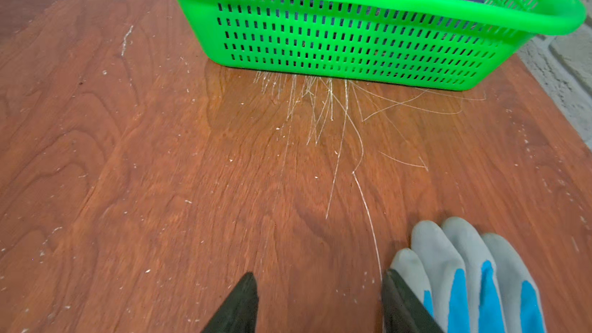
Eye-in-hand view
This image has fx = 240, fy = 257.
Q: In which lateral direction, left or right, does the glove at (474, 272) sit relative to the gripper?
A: Right
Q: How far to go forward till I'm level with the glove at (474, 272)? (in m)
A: 0.035 m
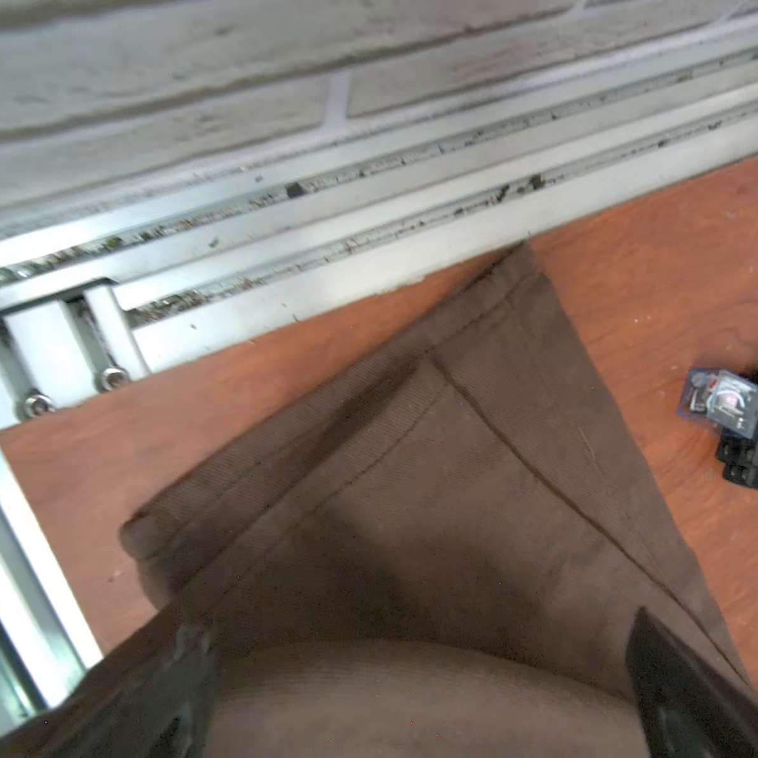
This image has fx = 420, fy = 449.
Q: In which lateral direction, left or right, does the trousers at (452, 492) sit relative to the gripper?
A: Right
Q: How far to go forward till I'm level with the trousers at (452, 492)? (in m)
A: 0.098 m
